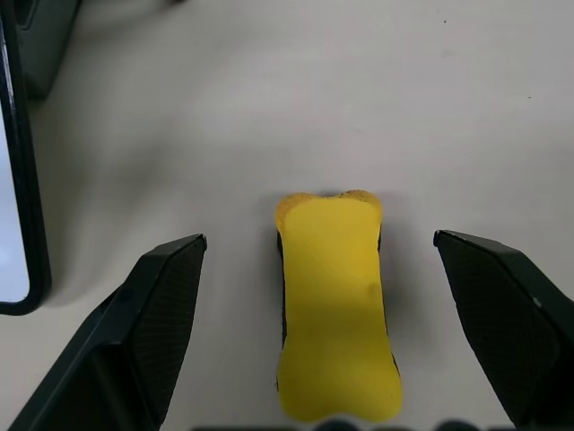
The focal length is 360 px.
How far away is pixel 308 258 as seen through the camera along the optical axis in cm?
10.8

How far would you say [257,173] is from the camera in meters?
0.14

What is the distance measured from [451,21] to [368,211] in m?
0.11

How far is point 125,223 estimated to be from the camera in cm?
12.8

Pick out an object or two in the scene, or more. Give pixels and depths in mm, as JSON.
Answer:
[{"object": "yellow eraser", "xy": [336, 295], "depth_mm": 104}]

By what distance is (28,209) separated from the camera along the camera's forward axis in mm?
106

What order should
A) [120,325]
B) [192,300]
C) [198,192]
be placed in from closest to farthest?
[120,325] → [192,300] → [198,192]

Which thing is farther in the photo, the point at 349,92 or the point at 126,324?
the point at 349,92

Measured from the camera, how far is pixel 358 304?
10.3 centimetres

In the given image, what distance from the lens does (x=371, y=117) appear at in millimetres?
144

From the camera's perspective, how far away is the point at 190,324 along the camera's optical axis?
0.09m

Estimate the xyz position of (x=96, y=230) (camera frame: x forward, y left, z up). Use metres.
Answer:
(0.126, 0.067, -0.005)

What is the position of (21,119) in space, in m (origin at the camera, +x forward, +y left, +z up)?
(0.103, 0.077, 0.028)

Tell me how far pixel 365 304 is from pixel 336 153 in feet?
0.21

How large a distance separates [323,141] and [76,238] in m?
0.10

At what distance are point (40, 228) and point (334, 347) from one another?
97mm

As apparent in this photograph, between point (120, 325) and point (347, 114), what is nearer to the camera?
point (120, 325)

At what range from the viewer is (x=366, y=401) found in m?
0.10
